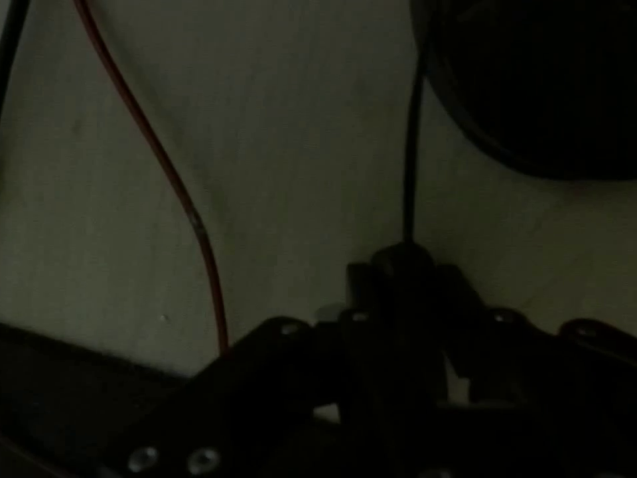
how far away is the surface at (624, 269) from the camera in this shot
Roughly is fine. Tell me briefly. Close to 168 mm.
Let me know the depth of the surface at (49, 115). Roughly is fine. Tell me briefly. It's 151 mm away.
How far from the camera would you say the surface at (49, 277) is? Roughly is fine. Tell me briefly. Approximately 165 mm.
What is the distance between the surface at (612, 322) and the surface at (204, 44), measured point to point? Roughly is fine. Tell me briefly. They're about 166 mm apart.
Between the surface at (612, 322) and the surface at (204, 44), which is nearer the lens? Tell me briefly. The surface at (204, 44), by the look of it.
